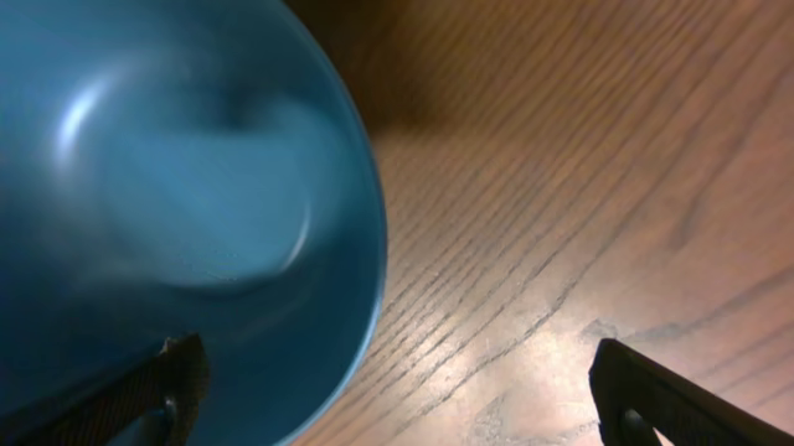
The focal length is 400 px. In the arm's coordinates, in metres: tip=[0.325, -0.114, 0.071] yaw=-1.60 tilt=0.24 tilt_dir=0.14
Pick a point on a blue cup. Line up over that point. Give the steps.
Blue cup: at (194, 216)
Going straight down, the gripper lands at: (401, 265)
Gap right in the image ≈ -0.089 m
Gap up in the image ≈ 0.021 m
Image right, in the arm's axes = (cos(yaw), sin(yaw)) = (cos(-1.60), sin(-1.60)) = (-0.029, -1.000)
Image up, in the arm's axes = (-sin(yaw), cos(yaw)) = (1.000, -0.029)
Move = gap right * image right + gap up * image up = -0.089 * (-0.029, -1.000) + 0.021 * (1.000, -0.029) = (0.024, 0.088) m
Target = tip + move = (0.325, -0.114) + (0.024, 0.088) = (0.349, -0.026) m
Distance to move = sqrt(0.024^2 + 0.088^2) = 0.091 m
Lined up to begin with (within 0.02 m)? 0.091 >= 0.02, so no
